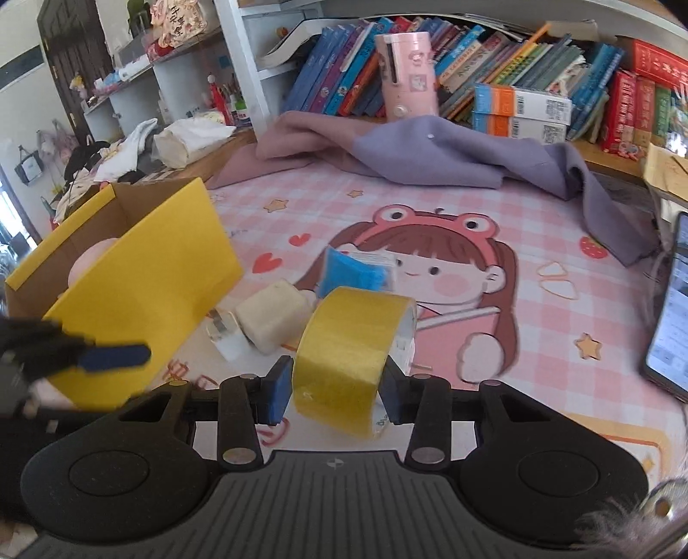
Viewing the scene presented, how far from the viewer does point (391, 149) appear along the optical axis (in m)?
0.377

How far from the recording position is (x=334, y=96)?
0.540 metres

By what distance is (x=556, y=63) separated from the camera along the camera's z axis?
29.7cm

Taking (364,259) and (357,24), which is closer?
(364,259)

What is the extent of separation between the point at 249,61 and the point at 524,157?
49.4cm

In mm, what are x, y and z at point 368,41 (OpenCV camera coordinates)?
(61, -420, 430)

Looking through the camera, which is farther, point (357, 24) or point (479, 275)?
point (357, 24)

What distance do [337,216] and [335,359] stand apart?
27.4 centimetres

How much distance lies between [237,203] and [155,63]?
2.101 ft

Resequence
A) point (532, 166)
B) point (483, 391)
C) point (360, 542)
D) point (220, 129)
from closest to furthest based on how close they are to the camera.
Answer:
point (360, 542), point (483, 391), point (532, 166), point (220, 129)

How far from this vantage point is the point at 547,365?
0.193m

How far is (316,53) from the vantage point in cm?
49.4

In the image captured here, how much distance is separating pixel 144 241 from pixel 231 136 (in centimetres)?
49.3

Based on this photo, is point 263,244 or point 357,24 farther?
point 357,24

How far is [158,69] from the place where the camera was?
0.659 m

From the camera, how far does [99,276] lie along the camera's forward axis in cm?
19.2

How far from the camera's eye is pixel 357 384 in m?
0.123

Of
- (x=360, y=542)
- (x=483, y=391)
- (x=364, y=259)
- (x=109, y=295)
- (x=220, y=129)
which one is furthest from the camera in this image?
(x=220, y=129)

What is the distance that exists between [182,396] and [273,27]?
0.748 metres

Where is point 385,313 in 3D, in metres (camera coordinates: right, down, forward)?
(0.023, 0.011, 0.136)

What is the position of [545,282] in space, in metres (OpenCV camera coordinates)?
(0.193, -0.004, 0.245)

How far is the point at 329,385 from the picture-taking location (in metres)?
0.128

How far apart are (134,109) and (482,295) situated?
1.337 meters
